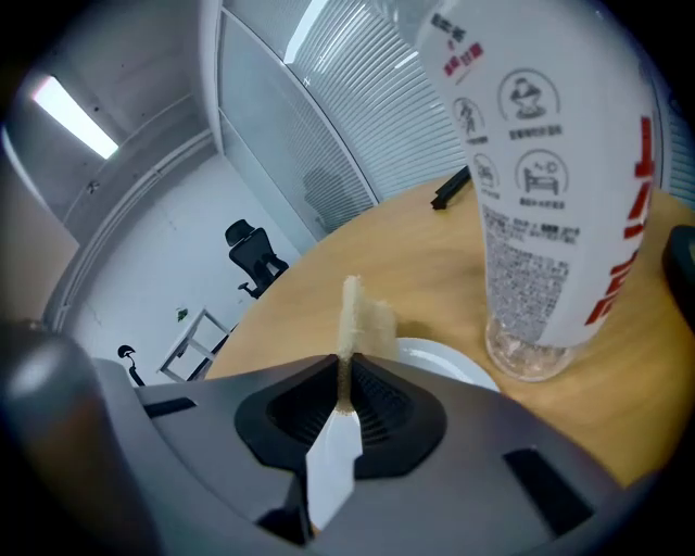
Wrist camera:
Please tell me the depth of the plate at [447, 366] as seen from the camera. 9.4 cm
In terms of depth, which comes first from the camera: the point at [459, 234] or the point at [479, 324]? The point at [479, 324]
The point at [295, 144] or the point at [439, 337]: which one is farther away from the camera? The point at [295, 144]
From the camera's point of view, is the point at [216, 164] or the sponge at [358, 318] farther away? The point at [216, 164]
How far away does the point at [482, 357] sit from the point where this was shot? 9.0 cm
Quick one: depth of the point at [215, 308]? 224.4 cm
I'd like to know the distance between the plate at [447, 366] and the point at [479, 324]. 4.6 cm
How far is the sponge at [358, 318] from the point at [215, 308]? 308.8 cm
